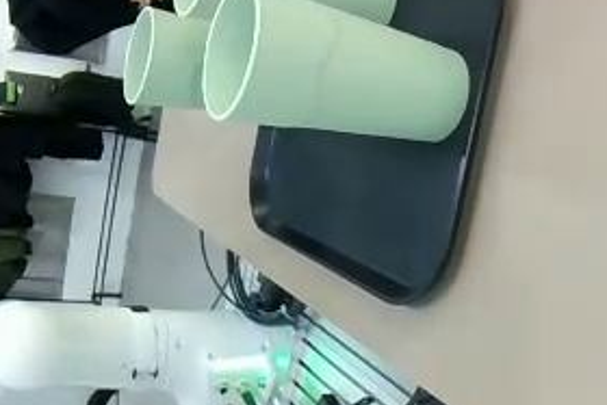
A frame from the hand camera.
Is the 4 cm finger gap wide enough to fit the cup at 289,59? -> no
Tell me whether the black tray at 371,206 needs to go down or up in the image to reach the cup at 289,59. -> up
